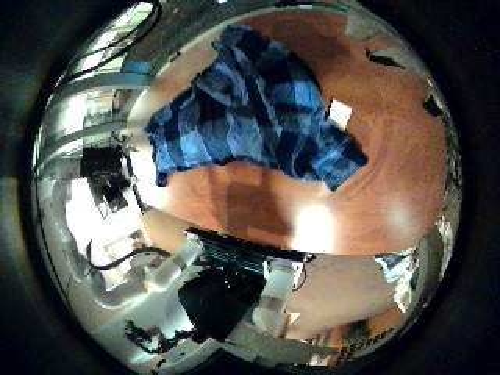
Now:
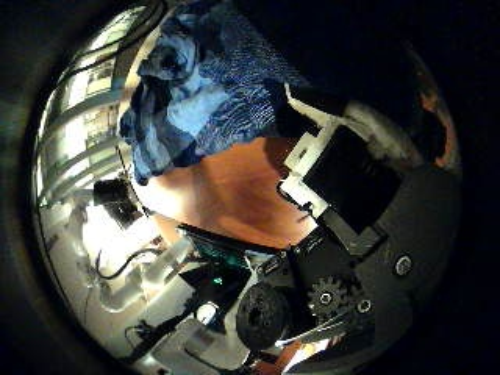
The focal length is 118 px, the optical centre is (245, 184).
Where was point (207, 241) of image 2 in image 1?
[220, 246]
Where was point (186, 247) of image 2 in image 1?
[196, 251]
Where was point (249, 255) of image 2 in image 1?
[269, 260]
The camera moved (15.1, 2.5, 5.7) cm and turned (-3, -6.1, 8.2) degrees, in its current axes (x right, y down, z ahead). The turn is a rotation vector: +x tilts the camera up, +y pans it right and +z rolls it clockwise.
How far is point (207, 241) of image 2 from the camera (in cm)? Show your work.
Match in image 1: (220, 246)
Lens distortion: too large to triangulate
Depth: about 43.6 cm
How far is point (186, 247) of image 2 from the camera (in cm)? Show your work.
Match in image 1: (196, 251)
Lens distortion: too large to triangulate
Depth: about 50.8 cm
